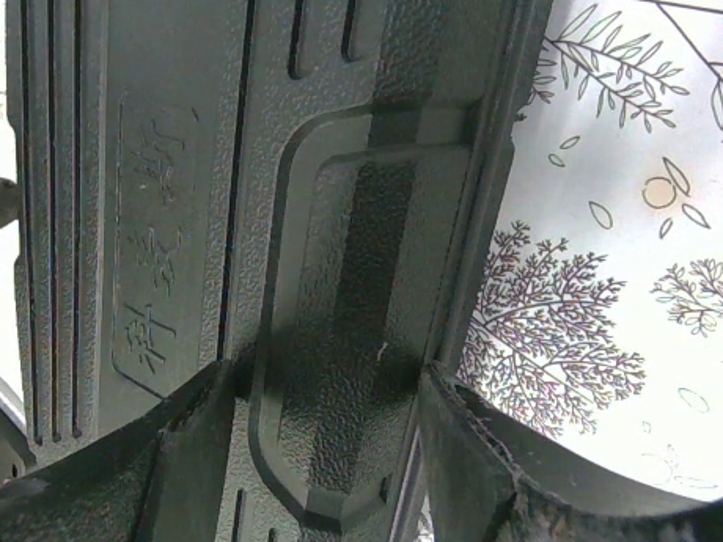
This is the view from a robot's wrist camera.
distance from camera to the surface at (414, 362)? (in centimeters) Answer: 13.7 cm
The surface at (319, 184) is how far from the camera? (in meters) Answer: 0.120 m
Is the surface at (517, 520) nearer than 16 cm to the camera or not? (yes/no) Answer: Yes
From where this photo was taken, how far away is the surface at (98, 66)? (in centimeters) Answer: 15.3 cm
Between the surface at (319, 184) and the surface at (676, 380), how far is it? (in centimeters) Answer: 10.4 cm
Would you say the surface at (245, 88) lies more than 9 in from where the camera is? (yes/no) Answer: No
